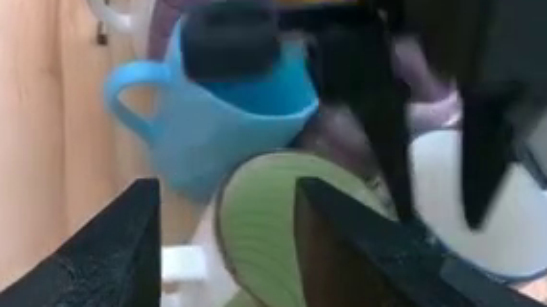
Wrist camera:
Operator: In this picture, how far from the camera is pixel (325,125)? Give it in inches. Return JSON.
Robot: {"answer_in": 14.6}
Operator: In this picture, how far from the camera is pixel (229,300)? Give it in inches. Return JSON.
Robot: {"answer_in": 10.9}
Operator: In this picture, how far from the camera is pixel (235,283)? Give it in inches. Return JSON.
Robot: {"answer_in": 10.4}
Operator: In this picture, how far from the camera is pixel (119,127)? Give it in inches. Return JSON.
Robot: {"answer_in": 15.8}
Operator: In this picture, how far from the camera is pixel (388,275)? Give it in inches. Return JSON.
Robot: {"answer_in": 2.9}
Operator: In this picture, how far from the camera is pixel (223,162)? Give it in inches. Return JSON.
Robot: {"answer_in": 13.9}
